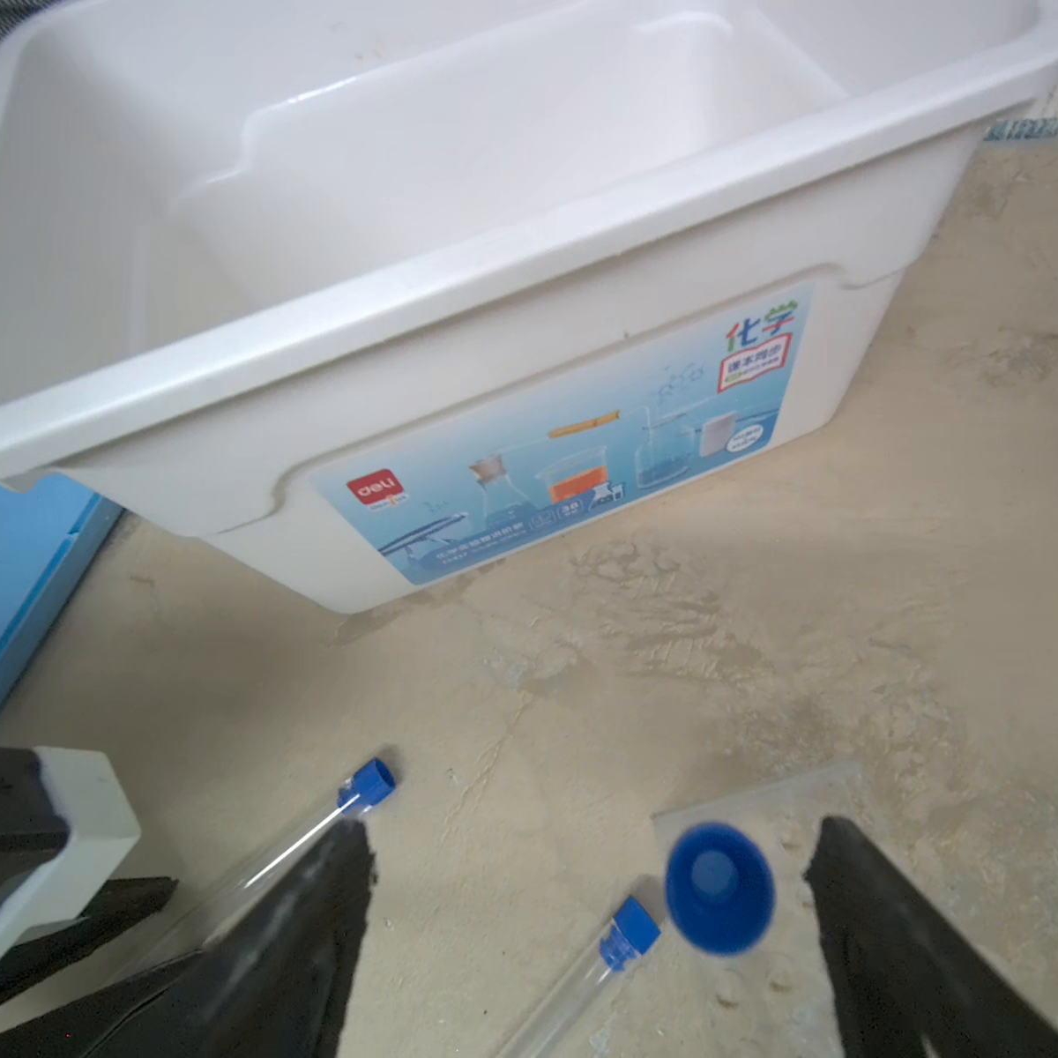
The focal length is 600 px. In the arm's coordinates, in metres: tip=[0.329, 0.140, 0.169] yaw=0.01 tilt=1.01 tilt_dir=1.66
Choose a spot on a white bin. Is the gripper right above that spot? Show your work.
White bin: pixel (386, 280)
Going straight down, the gripper lands at: (638, 886)
Error right in the picture: about -0.044 m
Error up in the picture: about 0.110 m
Picture right, in the arm's axes = (cos(yaw), sin(yaw)) = (cos(0.01), sin(0.01)) = (1.000, 0.010)
Picture up, in the arm's axes = (-sin(yaw), cos(yaw)) = (-0.010, 1.000)
Move = error right * picture right + error up * picture up = -0.044 * (1.000, 0.010) + 0.110 * (-0.010, 1.000) = (-0.045, 0.110) m
Goal = tip + move = (0.329, 0.140) + (-0.045, 0.110) = (0.284, 0.250) m
Length of the move = sqrt((-0.045)^2 + 0.110^2) = 0.119 m
Lined up (within 0.02 m)? 0.119 >= 0.02, so no
